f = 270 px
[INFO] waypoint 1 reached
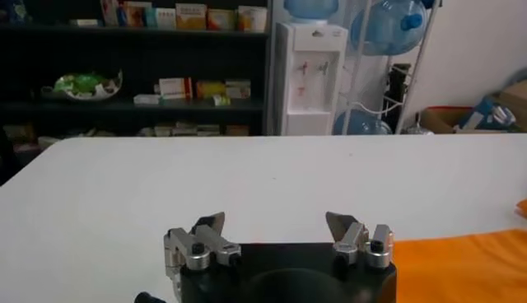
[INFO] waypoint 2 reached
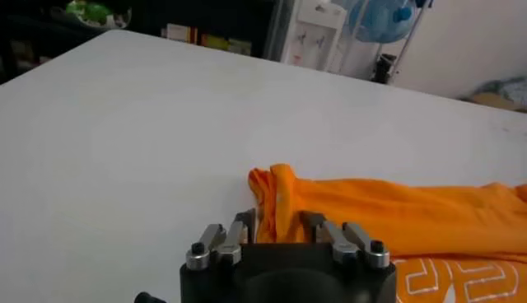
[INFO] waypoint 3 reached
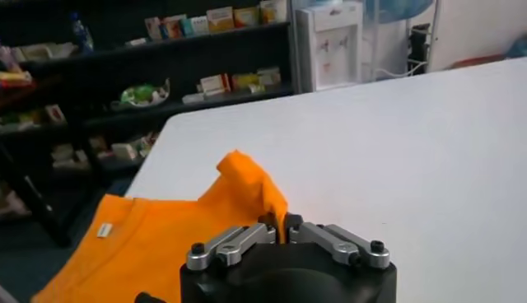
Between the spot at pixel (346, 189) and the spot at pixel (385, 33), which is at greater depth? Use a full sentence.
Between the spot at pixel (385, 33) and the spot at pixel (346, 189), the one that lies farther from the camera is the spot at pixel (385, 33).

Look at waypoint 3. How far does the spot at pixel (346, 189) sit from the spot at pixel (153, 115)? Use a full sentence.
In the real scene, the spot at pixel (153, 115) and the spot at pixel (346, 189) are separated by 62.6in, point to point.

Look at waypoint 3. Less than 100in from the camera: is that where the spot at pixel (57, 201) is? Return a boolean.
True

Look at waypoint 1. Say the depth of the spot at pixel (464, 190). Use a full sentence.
The camera sees the spot at pixel (464, 190) at a depth of 13.9in.

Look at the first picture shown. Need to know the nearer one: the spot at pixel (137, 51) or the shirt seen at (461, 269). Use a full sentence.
Between the spot at pixel (137, 51) and the shirt seen at (461, 269), the one that comes first in depth is the shirt seen at (461, 269).

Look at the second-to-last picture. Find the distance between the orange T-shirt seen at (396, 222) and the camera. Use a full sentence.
The orange T-shirt seen at (396, 222) has a depth from the camera of 10.0in.

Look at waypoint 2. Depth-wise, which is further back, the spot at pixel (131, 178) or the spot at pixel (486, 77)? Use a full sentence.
Of the spot at pixel (131, 178) and the spot at pixel (486, 77), the one sitting further away is the spot at pixel (486, 77).

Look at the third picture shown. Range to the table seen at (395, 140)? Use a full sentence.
The z-distance from the camera to the table seen at (395, 140) is 16.7in.

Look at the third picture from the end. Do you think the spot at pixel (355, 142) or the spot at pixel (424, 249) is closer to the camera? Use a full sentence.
Between the spot at pixel (355, 142) and the spot at pixel (424, 249), the lens is nearest to the spot at pixel (424, 249).

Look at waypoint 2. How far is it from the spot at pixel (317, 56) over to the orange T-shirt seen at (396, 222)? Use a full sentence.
Between the spot at pixel (317, 56) and the orange T-shirt seen at (396, 222), the distance is 58.6in.

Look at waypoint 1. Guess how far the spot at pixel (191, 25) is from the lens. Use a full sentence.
Looking through the camera, the spot at pixel (191, 25) is about 55.8in away.

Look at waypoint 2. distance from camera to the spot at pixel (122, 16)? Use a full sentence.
The z-distance from the camera to the spot at pixel (122, 16) is 63.1in.

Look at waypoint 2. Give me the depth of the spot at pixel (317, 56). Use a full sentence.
The depth of the spot at pixel (317, 56) is 62.5in.

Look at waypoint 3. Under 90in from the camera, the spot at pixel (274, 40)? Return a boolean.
True

